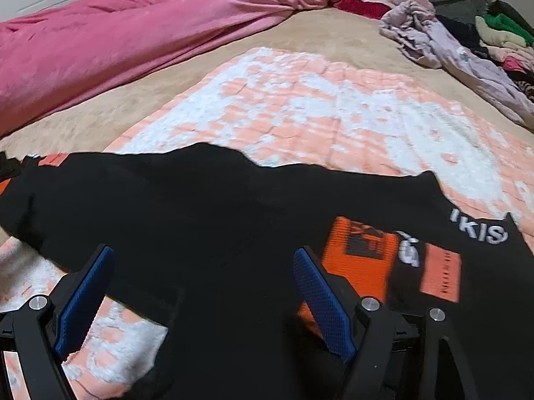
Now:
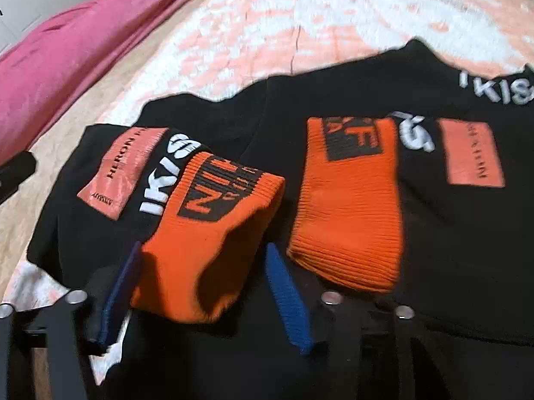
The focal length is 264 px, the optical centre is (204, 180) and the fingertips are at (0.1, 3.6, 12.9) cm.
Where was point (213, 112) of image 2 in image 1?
[256, 175]
